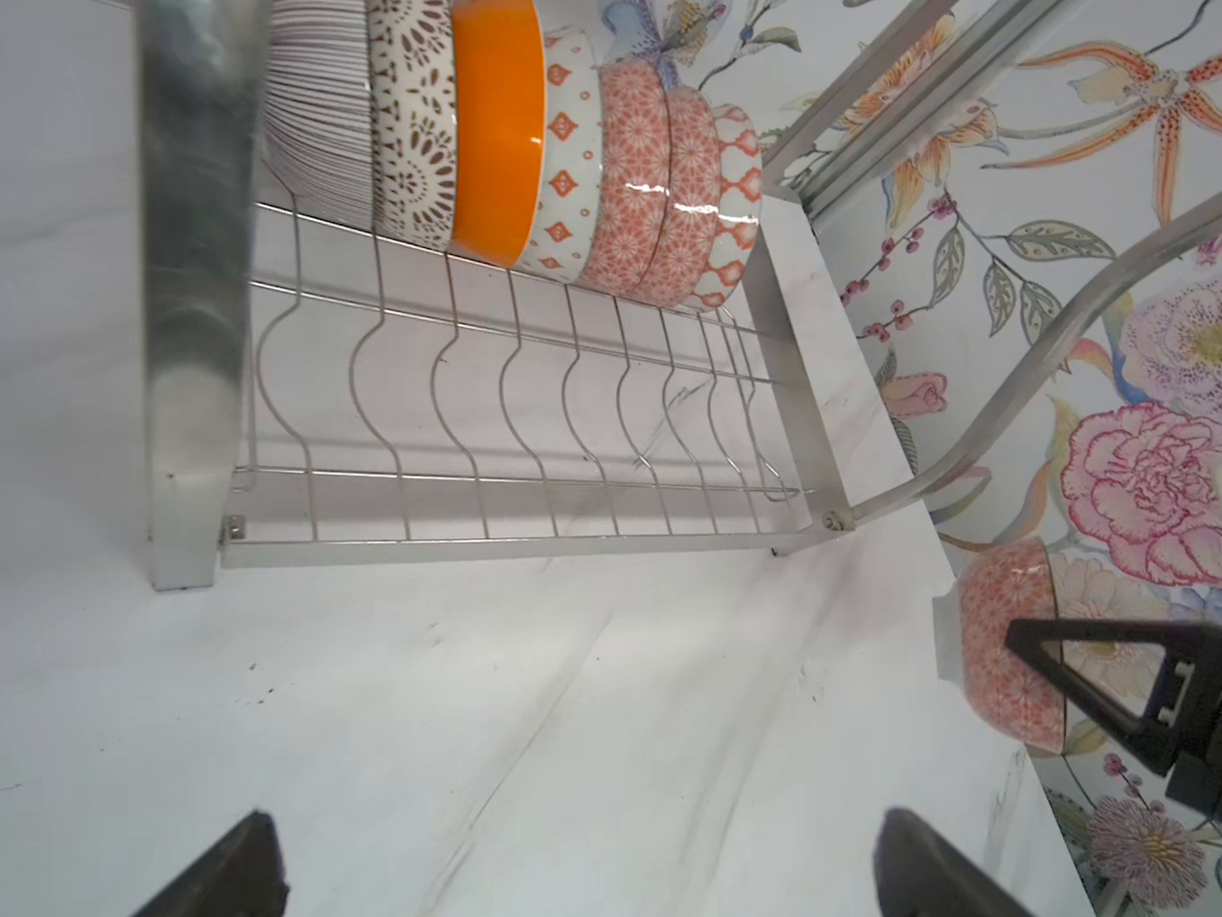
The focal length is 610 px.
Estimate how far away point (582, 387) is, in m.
0.406
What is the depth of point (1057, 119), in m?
0.561
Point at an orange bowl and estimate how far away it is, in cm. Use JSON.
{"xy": [497, 31], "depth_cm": 26.5}
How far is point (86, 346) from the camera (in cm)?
25.7
